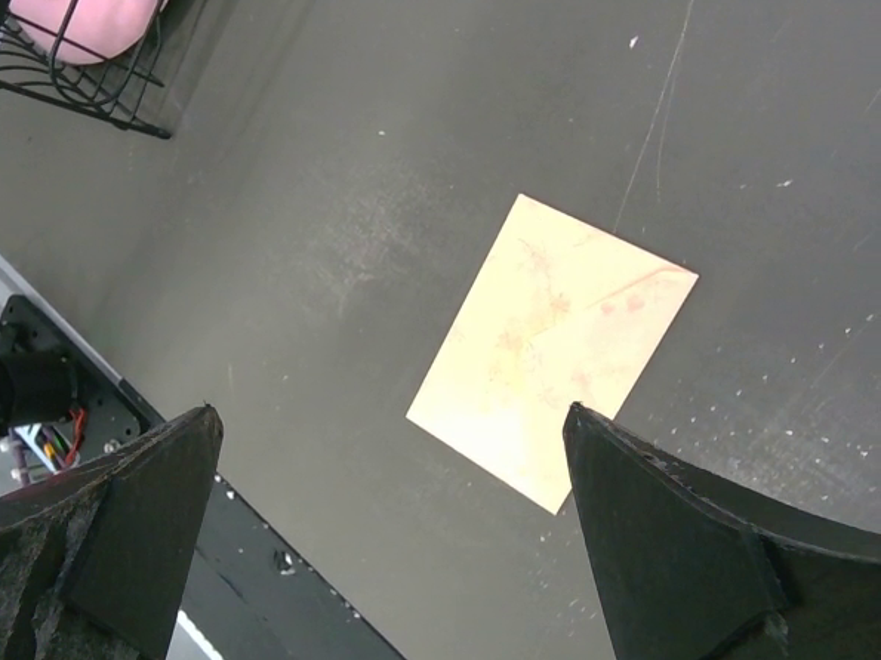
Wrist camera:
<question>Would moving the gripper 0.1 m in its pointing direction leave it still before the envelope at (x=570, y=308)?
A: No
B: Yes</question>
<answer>B</answer>
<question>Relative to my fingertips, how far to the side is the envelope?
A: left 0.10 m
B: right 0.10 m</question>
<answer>B</answer>
